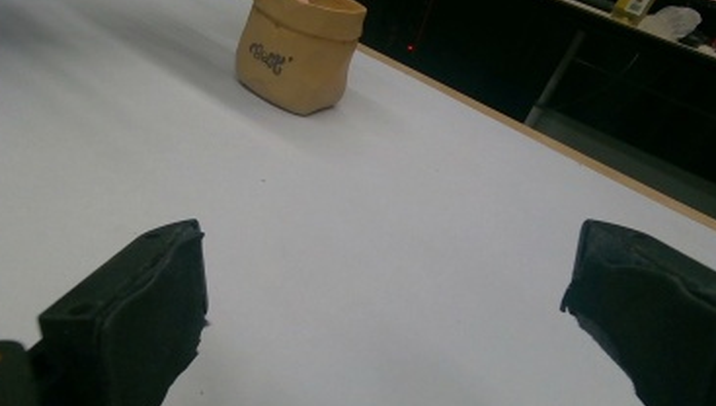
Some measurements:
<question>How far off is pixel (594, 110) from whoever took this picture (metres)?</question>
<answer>about 1.528 metres</answer>
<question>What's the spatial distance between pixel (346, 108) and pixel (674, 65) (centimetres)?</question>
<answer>about 90.9 centimetres</answer>
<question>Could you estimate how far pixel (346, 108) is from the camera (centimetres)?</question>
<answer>about 34.7 centimetres</answer>
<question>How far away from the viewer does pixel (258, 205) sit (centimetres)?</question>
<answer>about 21.7 centimetres</answer>
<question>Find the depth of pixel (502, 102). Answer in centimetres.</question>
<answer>about 165.6 centimetres</answer>
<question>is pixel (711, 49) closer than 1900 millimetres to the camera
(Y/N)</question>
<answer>Y</answer>
